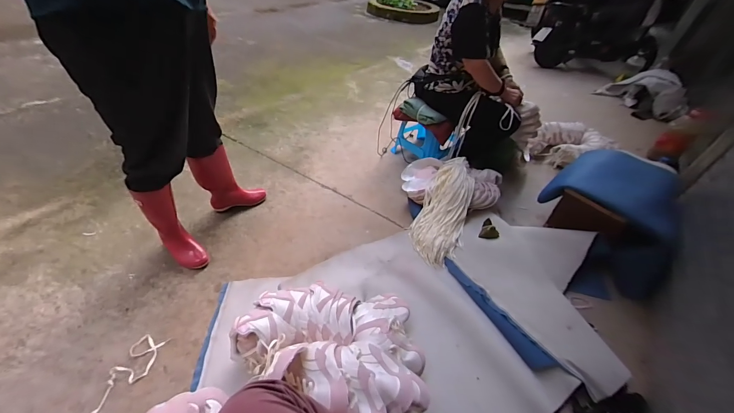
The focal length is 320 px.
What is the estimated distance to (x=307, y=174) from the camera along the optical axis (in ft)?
5.571

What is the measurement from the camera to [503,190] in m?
1.898

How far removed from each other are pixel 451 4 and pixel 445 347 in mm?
1443

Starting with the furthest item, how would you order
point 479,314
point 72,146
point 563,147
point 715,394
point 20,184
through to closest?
point 563,147 → point 72,146 → point 20,184 → point 479,314 → point 715,394

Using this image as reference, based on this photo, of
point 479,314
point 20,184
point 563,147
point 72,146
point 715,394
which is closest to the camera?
point 715,394

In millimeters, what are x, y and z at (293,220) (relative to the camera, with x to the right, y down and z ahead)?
(-326, 62, 1418)

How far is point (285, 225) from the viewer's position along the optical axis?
4.556 ft

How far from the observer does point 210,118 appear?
101.9 cm

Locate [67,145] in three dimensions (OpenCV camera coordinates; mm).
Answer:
(-1648, -335, 1752)

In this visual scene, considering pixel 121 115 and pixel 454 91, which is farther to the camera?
pixel 454 91

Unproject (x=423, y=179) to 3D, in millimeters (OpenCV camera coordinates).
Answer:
(279, -136, 1582)

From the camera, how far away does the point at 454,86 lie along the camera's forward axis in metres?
1.585

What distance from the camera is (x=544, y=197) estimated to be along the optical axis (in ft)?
4.985

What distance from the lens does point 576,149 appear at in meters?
2.068

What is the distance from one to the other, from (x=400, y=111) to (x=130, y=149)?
1277 millimetres

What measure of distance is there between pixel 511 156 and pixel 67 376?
208.8 centimetres

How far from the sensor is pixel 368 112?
7.957ft

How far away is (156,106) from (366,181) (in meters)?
1.044

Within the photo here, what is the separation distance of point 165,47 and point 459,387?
1.211m

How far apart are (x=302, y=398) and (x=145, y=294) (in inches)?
32.48

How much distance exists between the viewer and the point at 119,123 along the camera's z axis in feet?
2.642

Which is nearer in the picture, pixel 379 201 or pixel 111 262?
pixel 111 262

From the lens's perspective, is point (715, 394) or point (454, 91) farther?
point (454, 91)
